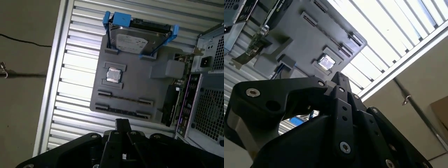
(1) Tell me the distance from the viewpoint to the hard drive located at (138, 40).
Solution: 255 millimetres.
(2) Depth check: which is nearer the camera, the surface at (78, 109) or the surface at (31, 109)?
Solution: The surface at (78, 109).
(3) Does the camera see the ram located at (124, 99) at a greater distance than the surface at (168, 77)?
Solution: Yes.
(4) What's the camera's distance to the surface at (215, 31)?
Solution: 303 millimetres.
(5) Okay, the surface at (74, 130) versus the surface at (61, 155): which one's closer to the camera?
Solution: The surface at (61, 155).
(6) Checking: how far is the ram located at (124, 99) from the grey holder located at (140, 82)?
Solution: 62 millimetres.
